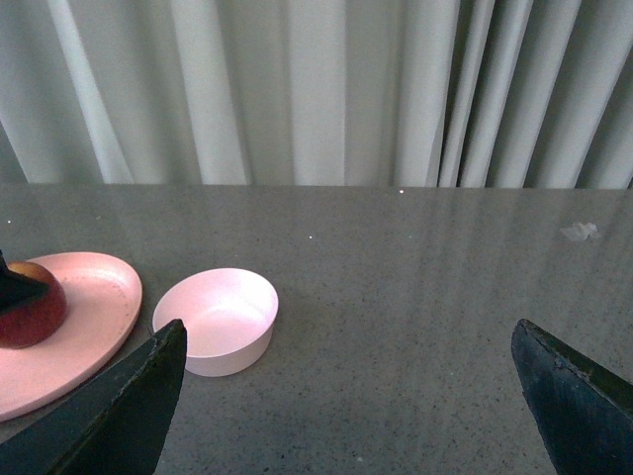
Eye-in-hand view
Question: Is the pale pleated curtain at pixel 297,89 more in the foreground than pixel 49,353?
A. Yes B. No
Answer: B

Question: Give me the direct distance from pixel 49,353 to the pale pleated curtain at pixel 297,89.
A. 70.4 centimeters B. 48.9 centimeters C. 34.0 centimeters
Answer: B

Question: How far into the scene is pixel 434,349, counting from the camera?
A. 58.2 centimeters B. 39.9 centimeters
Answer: B

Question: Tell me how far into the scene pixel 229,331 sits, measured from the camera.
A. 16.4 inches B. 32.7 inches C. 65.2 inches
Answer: A

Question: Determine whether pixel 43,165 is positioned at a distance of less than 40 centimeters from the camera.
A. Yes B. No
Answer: B

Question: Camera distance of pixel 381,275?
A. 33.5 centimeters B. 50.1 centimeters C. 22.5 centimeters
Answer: B

